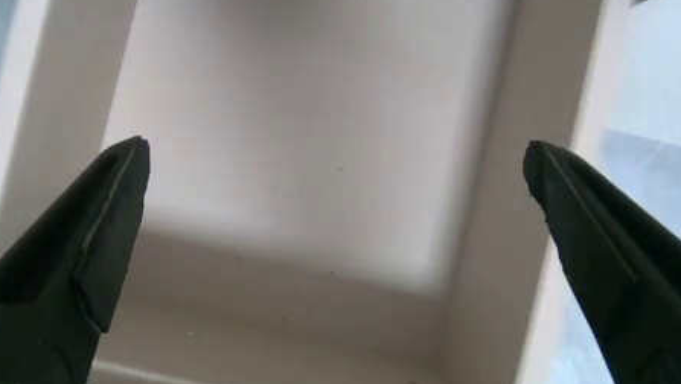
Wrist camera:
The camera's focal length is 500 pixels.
**Question:** distance camera the bare drawer floor at (x=306, y=92)
A) 90.1 cm
B) 42.9 cm
**Answer:** B

**Question:** is point (x=581, y=358) more distant from the lens than point (x=244, y=194)
A) Yes
B) No
**Answer:** A

**Question:** For this image, determine the depth of point (x=573, y=96).
A) 31.9 cm
B) 15.0 cm
**Answer:** A

**Question:** Please tell me the depth of point (x=445, y=247) as seen from the camera.
A) 10.0 cm
B) 21.1 cm
C) 94.0 cm
D) 44.5 cm
**Answer:** D

